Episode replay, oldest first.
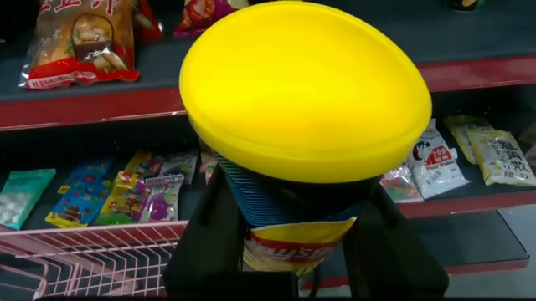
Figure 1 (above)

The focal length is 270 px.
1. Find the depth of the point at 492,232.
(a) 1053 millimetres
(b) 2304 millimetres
a
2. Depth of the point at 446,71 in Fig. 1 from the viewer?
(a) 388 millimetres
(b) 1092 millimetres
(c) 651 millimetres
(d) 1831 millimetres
a
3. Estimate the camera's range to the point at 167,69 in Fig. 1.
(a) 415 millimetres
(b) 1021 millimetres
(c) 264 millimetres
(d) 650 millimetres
a
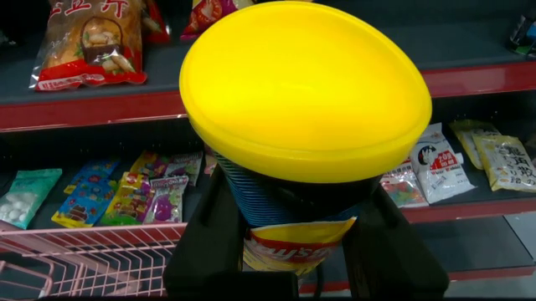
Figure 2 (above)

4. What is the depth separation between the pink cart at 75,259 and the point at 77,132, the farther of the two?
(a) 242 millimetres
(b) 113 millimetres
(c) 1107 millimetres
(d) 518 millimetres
a
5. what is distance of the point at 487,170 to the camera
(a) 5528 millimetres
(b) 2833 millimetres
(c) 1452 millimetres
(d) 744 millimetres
d
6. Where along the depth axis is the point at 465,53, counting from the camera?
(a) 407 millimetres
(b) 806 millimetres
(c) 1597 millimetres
a
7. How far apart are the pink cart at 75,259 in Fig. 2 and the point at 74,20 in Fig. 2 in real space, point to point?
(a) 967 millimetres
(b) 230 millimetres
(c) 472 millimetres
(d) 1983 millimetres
c
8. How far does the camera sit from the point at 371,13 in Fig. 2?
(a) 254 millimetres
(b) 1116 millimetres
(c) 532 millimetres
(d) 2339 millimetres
c
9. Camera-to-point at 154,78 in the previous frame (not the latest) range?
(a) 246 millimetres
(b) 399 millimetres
b
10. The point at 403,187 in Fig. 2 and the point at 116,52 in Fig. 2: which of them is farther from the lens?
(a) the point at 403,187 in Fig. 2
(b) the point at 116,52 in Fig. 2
a
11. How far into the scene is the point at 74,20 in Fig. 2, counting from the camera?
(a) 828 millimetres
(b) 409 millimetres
b
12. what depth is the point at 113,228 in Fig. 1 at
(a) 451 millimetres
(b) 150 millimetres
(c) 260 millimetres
a
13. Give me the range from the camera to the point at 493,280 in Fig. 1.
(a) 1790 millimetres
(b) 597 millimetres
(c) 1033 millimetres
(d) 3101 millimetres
c
